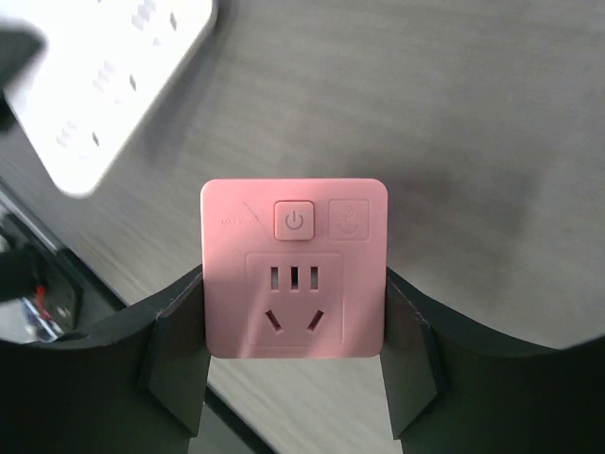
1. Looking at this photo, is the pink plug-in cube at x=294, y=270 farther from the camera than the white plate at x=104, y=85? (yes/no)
no
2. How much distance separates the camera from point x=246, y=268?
~11.3 centimeters
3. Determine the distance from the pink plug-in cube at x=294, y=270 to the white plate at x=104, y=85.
~16.2 centimeters
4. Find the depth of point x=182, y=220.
~28.1 centimeters
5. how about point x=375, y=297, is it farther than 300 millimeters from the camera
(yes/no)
no
